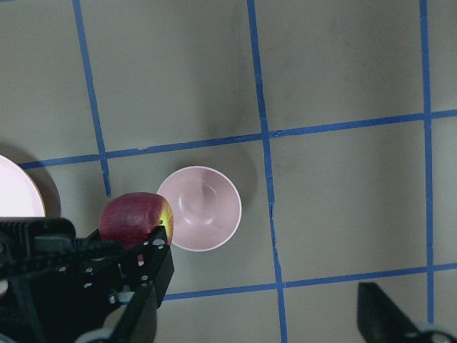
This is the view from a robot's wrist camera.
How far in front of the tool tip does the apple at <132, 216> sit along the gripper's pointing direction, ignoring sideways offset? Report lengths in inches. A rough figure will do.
6 in

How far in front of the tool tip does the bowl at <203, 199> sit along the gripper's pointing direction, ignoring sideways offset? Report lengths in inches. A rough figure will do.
13 in

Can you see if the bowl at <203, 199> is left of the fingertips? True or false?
True

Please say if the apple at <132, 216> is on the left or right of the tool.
Left

